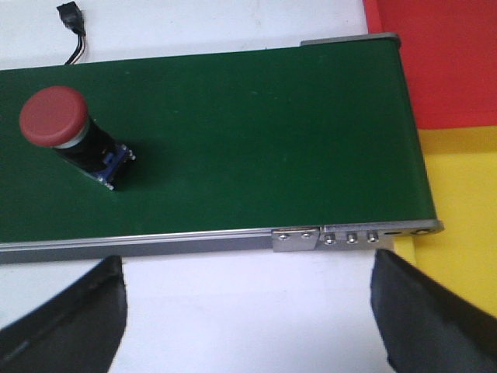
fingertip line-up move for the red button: 10 cm left, 3 cm up
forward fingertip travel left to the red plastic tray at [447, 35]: 31 cm
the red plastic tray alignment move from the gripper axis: 19 cm right, 7 cm up
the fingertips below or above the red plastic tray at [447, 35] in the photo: below
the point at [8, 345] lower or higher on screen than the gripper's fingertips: lower
